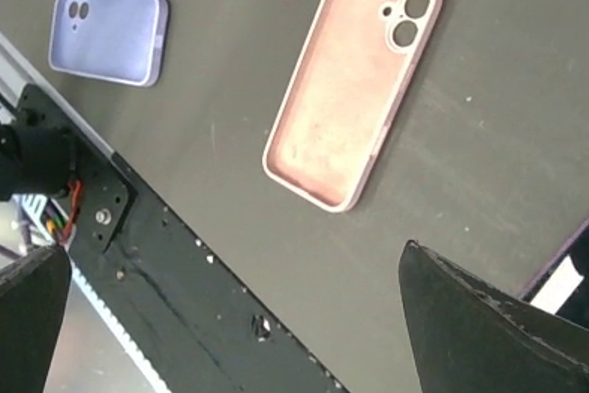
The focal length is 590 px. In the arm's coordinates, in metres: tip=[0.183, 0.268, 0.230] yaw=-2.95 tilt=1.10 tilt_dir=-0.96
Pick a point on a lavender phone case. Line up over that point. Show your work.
Lavender phone case: at (107, 36)
Where the gripper would land: (488, 238)
Offset right in the image ≈ -0.321 m
Offset up in the image ≈ 0.172 m
Image right, in the arm's axes = (cos(yaw), sin(yaw)) = (cos(-2.95), sin(-2.95)) = (-0.982, -0.190)
Image up, in the arm's axes = (-sin(yaw), cos(yaw)) = (0.190, -0.982)
Move = offset right × image right + offset up × image up = -0.321 × (-0.982, -0.190) + 0.172 × (0.190, -0.982) = (0.348, -0.108) m
Target = tip + move = (0.183, 0.268) + (0.348, -0.108) = (0.531, 0.160) m
Distance to move = √(0.348² + (-0.108)²) = 0.364 m
Lined up before the move (within 0.02 m)? 0.364 ≥ 0.02, so no
